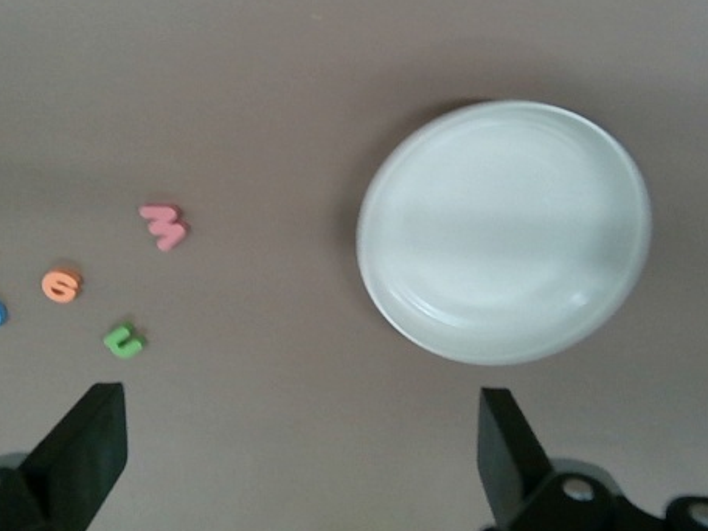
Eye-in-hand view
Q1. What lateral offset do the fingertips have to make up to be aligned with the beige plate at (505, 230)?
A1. 12.7 centimetres to the right

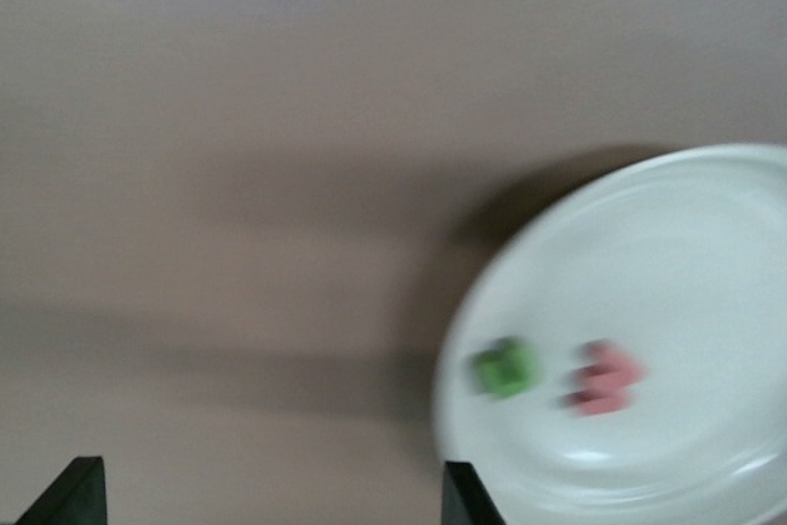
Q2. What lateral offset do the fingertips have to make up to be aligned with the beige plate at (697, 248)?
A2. 17.4 centimetres to the right

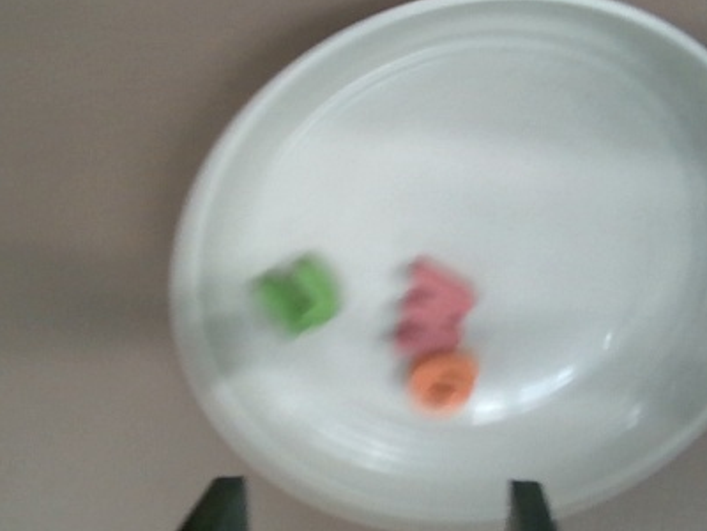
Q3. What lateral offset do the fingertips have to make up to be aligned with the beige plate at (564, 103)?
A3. 5.5 centimetres to the right

